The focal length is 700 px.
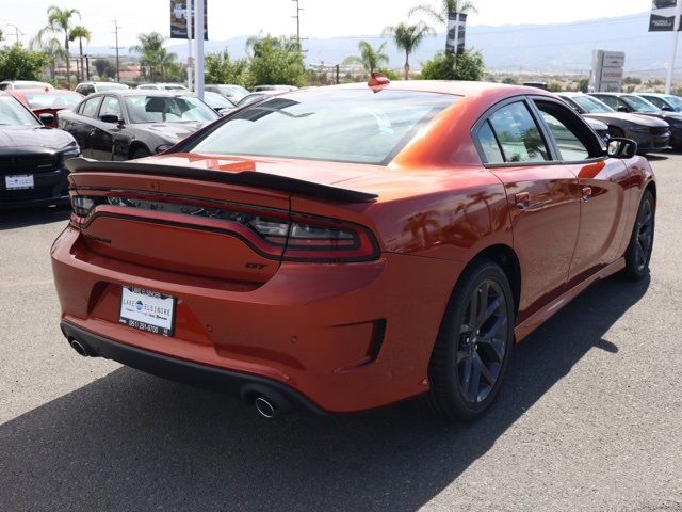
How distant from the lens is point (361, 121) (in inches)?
134

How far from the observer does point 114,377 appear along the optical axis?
366 cm

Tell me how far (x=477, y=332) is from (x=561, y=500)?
816 millimetres

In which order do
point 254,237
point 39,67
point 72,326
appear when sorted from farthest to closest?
point 39,67 > point 72,326 > point 254,237

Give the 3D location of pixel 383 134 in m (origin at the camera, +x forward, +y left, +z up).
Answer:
(3.26, -0.20, 0.56)

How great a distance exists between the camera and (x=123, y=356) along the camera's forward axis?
2.77 meters

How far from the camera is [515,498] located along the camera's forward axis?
8.58 ft

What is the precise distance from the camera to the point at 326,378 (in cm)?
246

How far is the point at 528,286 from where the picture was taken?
11.5ft

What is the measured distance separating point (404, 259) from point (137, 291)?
105 centimetres

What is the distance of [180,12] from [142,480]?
1049 inches

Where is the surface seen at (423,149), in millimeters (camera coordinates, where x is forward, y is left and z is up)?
(3096, -365, 469)

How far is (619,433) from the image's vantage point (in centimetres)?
312

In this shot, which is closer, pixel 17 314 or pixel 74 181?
pixel 74 181

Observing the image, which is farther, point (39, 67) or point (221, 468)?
point (39, 67)

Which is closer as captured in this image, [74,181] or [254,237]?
[254,237]

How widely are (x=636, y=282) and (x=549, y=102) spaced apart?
2.06 m

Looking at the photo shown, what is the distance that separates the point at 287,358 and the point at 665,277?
14.3 feet

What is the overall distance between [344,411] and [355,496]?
0.34 meters

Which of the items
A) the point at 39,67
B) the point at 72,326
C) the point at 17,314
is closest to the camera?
the point at 72,326

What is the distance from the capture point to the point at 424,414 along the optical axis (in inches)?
122

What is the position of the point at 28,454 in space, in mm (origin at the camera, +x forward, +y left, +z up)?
(2881, 1286, -817)

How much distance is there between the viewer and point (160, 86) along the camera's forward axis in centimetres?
2794
